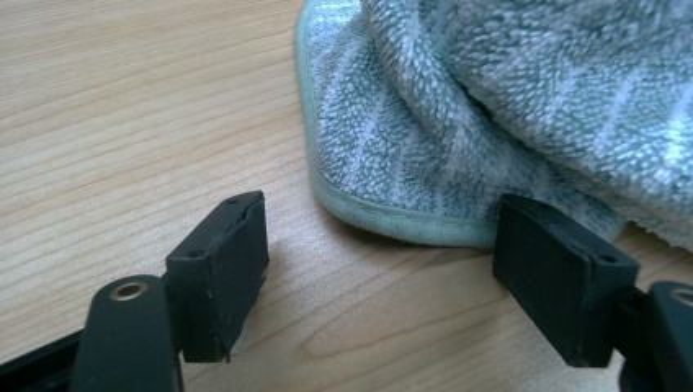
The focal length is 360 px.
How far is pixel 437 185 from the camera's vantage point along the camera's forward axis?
10.0 centimetres

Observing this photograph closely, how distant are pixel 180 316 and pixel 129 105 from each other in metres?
0.10

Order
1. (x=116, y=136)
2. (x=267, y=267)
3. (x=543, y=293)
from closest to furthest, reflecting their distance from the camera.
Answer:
(x=543, y=293) → (x=267, y=267) → (x=116, y=136)

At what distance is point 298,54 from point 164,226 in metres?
0.08

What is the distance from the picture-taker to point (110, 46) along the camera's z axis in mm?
151

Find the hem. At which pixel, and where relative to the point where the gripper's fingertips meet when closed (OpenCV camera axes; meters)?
(384, 219), offset (0.001, -0.001, -0.013)

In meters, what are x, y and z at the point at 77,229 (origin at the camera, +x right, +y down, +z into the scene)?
(-0.083, 0.010, 0.108)

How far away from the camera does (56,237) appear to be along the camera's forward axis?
10.7 centimetres

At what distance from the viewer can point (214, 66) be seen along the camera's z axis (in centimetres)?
14.5

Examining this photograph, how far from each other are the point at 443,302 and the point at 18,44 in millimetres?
199

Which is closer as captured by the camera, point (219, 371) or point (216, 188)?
point (219, 371)

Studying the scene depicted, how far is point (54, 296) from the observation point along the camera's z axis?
9.8 centimetres

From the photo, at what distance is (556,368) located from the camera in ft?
0.29

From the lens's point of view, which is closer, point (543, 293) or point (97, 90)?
point (543, 293)

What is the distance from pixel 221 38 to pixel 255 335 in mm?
126

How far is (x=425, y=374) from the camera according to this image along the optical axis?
0.09 m

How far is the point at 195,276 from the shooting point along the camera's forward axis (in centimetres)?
6.5

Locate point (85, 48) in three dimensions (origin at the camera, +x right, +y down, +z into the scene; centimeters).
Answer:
(-11.1, -6.3, 15.0)
